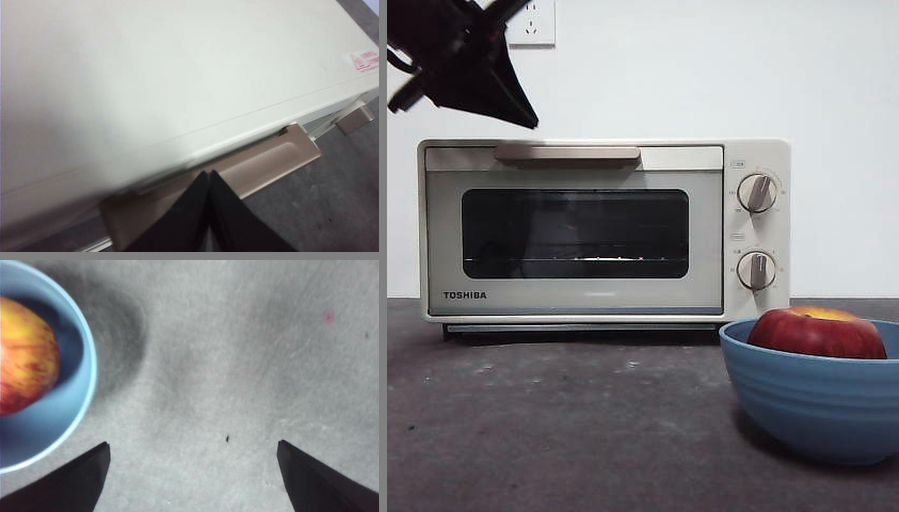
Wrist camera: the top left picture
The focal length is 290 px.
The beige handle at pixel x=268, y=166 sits 6 cm from the gripper's fingertips.
